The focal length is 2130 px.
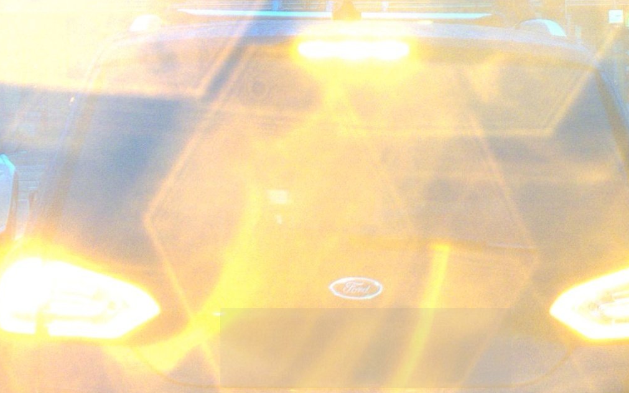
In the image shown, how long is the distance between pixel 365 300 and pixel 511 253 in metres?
0.34

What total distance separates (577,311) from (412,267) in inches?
14.9

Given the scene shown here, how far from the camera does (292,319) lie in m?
4.71

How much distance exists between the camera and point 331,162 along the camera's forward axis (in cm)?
471

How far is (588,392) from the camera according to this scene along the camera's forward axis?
15.3ft

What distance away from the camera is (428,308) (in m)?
4.71

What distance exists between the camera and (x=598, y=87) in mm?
4810

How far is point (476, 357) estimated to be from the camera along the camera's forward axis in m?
4.73

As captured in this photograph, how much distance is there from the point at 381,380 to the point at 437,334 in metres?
0.16

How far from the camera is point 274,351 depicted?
4782mm

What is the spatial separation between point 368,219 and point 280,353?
355mm

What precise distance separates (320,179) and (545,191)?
505 millimetres

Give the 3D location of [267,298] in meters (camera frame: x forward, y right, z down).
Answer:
(4.73, -0.10, 0.22)

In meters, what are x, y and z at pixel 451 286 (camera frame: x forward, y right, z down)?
(4.74, 0.30, 0.20)

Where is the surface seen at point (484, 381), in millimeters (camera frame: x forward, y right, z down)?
(4685, 374, 404)

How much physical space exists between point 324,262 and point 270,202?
0.61 feet

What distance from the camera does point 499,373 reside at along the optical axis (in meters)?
4.71

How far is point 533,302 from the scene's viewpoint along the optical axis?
471cm
